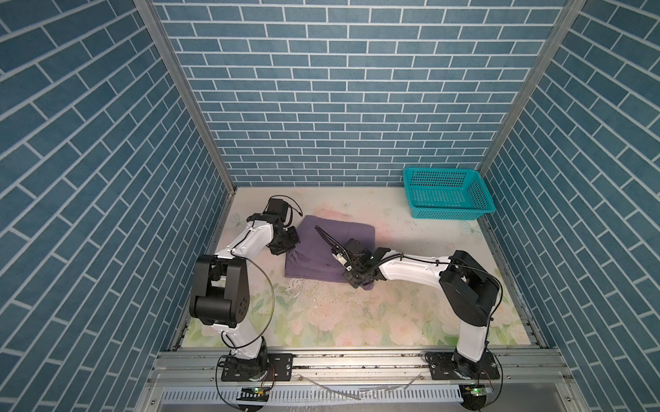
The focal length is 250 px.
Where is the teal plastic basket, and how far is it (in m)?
(444, 186), 1.228 m
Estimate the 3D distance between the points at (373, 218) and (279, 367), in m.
0.653
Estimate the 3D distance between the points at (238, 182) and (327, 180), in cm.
44.3
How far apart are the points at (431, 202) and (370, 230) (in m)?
0.343
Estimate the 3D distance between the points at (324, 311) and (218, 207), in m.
0.690
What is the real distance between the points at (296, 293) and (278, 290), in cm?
6.3
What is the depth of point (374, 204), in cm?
117.5
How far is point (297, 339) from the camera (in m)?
0.806
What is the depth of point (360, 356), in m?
0.785
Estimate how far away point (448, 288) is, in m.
0.483
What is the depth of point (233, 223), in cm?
110.6
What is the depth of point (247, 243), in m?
0.563
